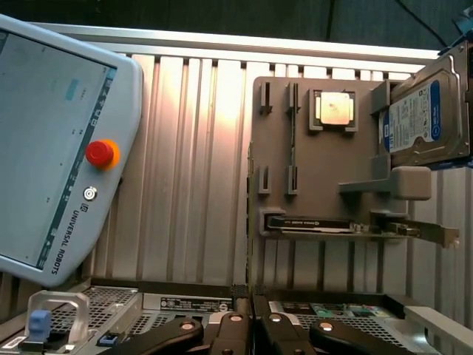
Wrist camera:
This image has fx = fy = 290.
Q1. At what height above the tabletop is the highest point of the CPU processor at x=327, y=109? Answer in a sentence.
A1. Its top is 2.4 cm up.

